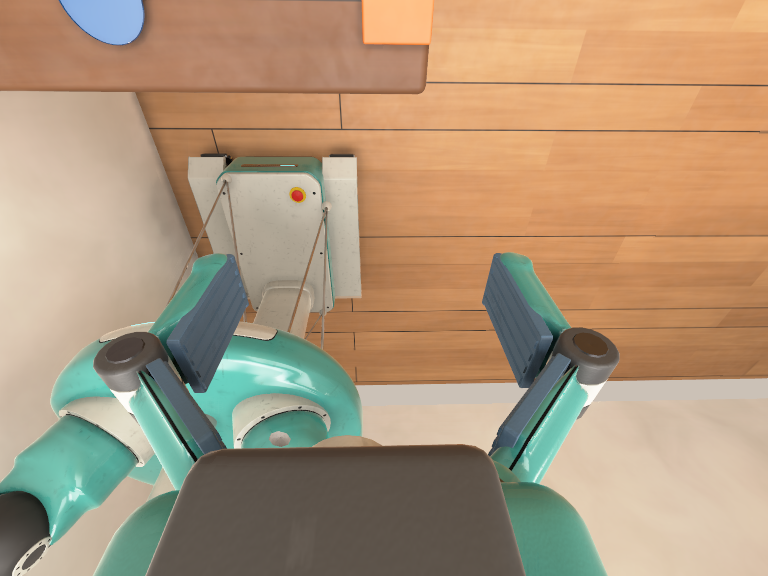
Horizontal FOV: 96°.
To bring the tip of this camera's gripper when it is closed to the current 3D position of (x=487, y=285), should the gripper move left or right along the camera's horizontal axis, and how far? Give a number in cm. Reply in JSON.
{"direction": "right", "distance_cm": 4.8}

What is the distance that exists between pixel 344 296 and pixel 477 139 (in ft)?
2.359

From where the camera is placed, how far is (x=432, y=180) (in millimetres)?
1201

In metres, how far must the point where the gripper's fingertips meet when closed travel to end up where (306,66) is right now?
0.271

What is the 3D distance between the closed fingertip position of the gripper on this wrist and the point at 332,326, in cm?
151.8

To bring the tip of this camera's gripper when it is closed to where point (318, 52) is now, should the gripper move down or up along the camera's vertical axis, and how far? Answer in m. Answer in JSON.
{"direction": "up", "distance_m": 0.206}

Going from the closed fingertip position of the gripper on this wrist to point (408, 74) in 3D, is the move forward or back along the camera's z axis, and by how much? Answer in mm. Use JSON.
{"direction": "forward", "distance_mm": 182}

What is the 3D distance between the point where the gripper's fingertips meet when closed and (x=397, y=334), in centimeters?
155.3

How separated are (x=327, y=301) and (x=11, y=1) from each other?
1009mm

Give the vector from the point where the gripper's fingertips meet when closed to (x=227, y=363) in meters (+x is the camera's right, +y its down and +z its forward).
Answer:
(-0.226, 0.117, 0.376)

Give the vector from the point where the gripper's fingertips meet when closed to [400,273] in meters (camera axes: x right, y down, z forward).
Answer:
(0.077, -0.057, 1.308)

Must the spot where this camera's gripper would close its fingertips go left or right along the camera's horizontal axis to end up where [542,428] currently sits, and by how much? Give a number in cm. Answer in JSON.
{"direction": "right", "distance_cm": 4.3}

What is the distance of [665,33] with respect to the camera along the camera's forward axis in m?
0.960

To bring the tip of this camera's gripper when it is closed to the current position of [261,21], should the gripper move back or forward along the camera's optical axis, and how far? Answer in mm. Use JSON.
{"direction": "forward", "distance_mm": 155}

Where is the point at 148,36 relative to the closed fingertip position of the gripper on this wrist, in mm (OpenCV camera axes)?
(-195, -212, 159)

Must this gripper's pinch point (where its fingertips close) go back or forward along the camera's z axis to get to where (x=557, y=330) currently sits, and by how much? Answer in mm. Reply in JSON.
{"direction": "back", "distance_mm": 37}

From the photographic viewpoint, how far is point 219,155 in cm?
106.8

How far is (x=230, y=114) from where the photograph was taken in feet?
3.458

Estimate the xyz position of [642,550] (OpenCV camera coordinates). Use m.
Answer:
(1.125, 1.143, 1.493)

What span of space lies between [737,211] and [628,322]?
1.978 feet
